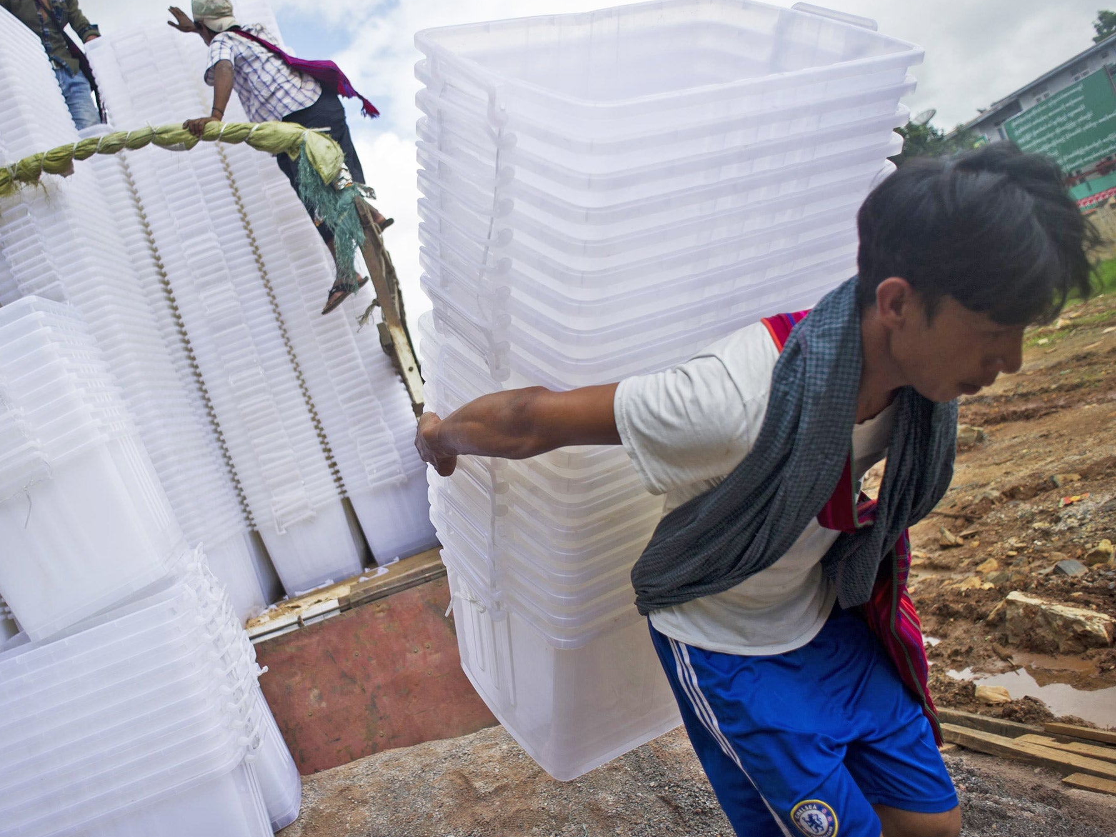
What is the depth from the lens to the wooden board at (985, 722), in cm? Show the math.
Edges: (937, 713), (1043, 734)
Physical span across the view ≈ 30.3 cm
Apparent span = √((1043 − 937)² + (734 − 713)²) = 108 px
Focal length ≈ 780 px
Distance from the camera = focal length × physical span ÷ apparent span = 780 × 30.3 ÷ 108 = 218.8 cm
